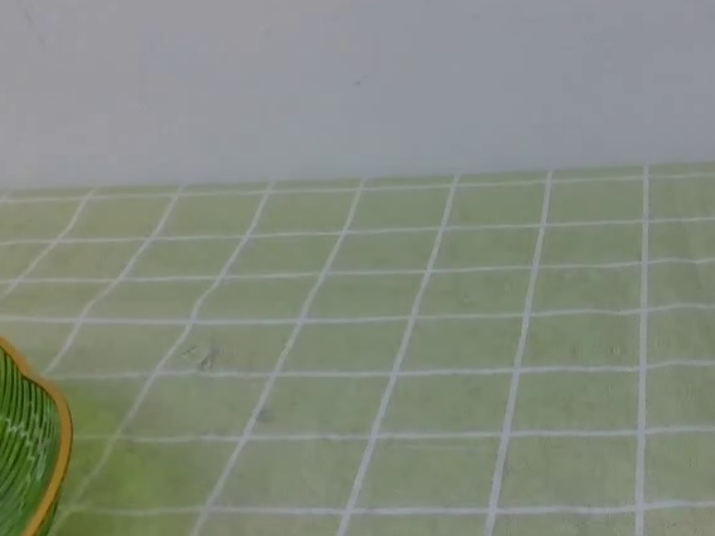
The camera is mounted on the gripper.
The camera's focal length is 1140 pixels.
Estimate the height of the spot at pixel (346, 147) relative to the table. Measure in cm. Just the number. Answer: 1.7
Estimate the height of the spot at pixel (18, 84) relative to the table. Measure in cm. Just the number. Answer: 6.1
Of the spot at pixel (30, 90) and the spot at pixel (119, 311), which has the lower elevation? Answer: spot at pixel (119, 311)
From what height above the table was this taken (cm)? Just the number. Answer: 26.8
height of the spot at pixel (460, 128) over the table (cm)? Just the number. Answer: 2.5
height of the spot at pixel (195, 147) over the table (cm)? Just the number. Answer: 2.1
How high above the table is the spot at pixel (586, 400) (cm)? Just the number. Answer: 0.0
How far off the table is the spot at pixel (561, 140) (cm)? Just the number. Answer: 1.6
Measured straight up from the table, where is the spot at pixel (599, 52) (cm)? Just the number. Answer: 6.3
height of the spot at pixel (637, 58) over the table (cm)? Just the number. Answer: 5.9
